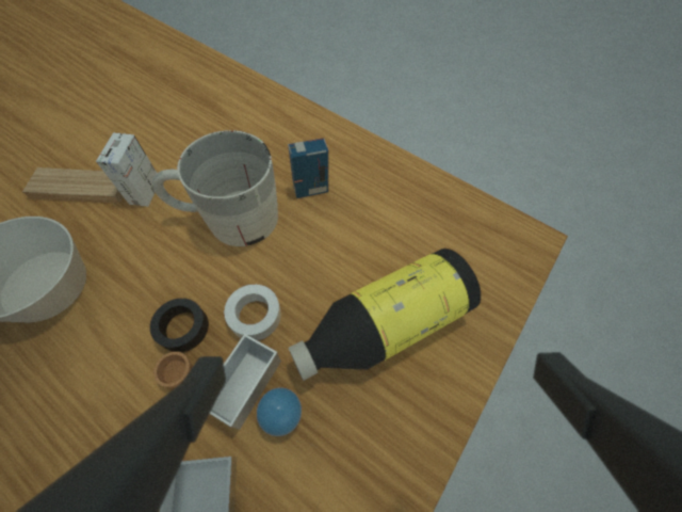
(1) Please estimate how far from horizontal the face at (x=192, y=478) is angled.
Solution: 0°
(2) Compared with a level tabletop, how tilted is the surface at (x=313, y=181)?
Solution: 90°
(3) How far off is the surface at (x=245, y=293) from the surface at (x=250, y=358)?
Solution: 6 cm
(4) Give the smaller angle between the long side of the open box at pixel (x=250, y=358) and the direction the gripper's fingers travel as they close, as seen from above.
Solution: 62°
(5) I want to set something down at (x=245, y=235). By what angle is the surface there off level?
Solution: 86°
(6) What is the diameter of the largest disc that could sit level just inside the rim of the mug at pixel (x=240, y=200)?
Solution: 8 cm
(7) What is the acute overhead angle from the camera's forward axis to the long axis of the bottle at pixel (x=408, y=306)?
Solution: 58°
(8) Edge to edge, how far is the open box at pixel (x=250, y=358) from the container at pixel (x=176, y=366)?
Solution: 3 cm
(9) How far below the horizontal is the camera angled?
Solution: 60°
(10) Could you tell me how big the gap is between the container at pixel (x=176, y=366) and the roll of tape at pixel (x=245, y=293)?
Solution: 4 cm
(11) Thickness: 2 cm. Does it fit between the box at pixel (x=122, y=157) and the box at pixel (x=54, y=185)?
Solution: no
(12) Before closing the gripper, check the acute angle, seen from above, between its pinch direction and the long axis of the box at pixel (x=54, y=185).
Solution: 3°
